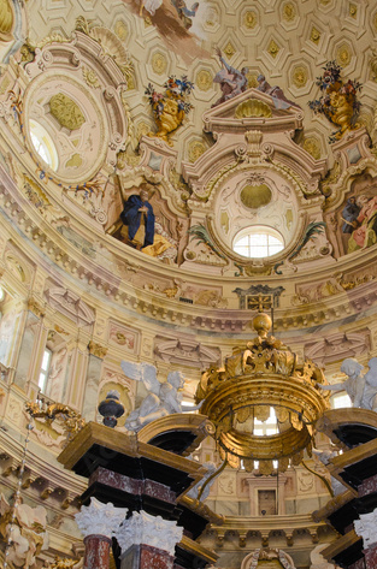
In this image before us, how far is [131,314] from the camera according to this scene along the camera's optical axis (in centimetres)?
2122

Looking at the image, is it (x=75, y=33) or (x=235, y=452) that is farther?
(x=75, y=33)

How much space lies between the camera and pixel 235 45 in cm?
2576

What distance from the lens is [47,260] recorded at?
19.9 meters

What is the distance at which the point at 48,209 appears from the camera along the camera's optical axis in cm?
2046

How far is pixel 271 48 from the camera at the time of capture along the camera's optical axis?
25.7 metres

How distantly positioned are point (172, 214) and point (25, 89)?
501 cm

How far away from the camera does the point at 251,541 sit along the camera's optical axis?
1765cm

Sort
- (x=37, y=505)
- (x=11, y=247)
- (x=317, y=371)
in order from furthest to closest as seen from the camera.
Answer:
(x=11, y=247)
(x=37, y=505)
(x=317, y=371)

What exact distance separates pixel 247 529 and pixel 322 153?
38.3 feet

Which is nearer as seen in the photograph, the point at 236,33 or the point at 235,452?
the point at 235,452

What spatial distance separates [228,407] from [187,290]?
1110 cm

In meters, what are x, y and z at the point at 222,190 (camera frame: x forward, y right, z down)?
(25.16, 0.99, -2.62)

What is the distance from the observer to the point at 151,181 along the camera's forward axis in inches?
946

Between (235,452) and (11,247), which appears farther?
(11,247)

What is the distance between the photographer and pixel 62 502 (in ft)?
53.4

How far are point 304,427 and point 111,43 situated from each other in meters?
14.9

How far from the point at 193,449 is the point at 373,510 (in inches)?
108

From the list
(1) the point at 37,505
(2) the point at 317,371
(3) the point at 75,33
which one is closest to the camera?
(2) the point at 317,371

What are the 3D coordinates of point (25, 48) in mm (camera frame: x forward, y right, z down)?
(21496, -3757, -5424)

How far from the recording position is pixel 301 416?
12.1 m

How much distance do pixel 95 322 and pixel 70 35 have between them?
7.66m

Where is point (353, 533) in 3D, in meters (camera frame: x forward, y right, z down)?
(11.36, 2.26, 3.41)
